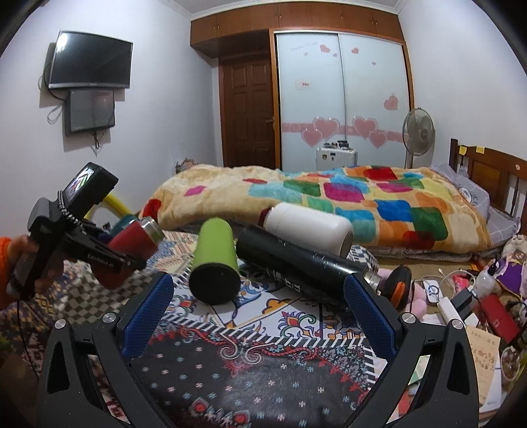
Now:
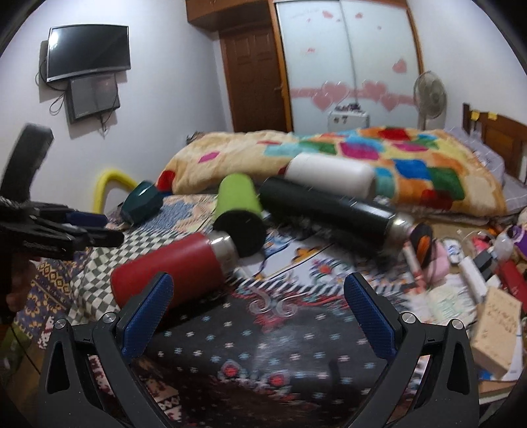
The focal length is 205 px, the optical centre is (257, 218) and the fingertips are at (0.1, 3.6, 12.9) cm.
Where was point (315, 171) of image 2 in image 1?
[292, 224]
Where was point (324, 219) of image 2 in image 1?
[295, 274]
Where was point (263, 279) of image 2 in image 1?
[233, 328]
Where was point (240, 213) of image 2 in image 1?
[215, 267]
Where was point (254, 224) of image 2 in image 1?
[228, 276]
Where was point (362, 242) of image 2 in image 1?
[329, 299]
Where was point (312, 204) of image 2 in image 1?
[285, 259]
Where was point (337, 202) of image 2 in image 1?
[309, 259]
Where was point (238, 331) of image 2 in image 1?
[208, 373]
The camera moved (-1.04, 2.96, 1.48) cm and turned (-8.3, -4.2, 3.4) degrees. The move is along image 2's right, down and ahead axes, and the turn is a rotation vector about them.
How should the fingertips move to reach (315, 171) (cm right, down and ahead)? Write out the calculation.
Same point in image 1: (292, 224)
Lens distortion: too large to triangulate
Depth ≈ 28.9 cm
Right of the camera ≈ 8.5 cm
Down from the camera ≈ -7.0 cm
Offset = (right, down, depth) − fingertips = (8.5, -7.0, 28.9) − (0.1, 3.6, 12.9) = (8.4, -10.6, 16.0) cm
Between the fingers? no
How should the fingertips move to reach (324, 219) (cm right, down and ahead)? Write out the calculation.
Same point in image 1: (295, 274)
Lens distortion: too large to triangulate
Depth ≈ 22.6 cm
Right of the camera ≈ 7.6 cm
Down from the camera ≈ 0.1 cm
Offset = (right, down, depth) − fingertips = (7.6, 0.1, 22.6) − (0.1, 3.6, 12.9) = (7.5, -3.5, 9.7) cm
Between the fingers? no
